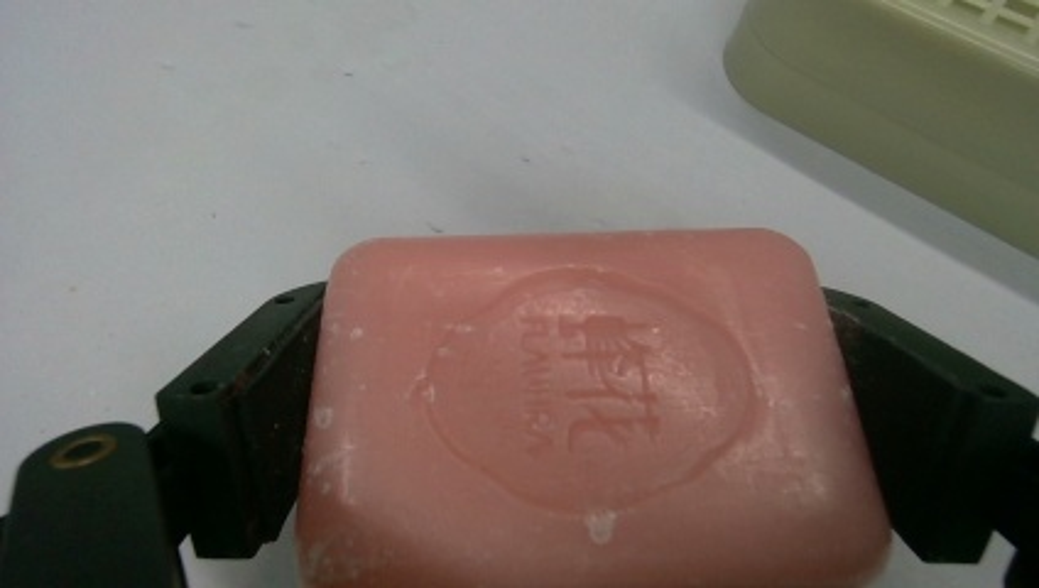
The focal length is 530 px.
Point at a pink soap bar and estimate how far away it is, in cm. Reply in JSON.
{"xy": [586, 429], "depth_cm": 6.4}
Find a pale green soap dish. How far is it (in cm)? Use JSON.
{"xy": [900, 79], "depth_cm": 10.6}
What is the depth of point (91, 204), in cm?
12.0
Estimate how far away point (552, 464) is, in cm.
6.3
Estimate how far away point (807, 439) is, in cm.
6.4
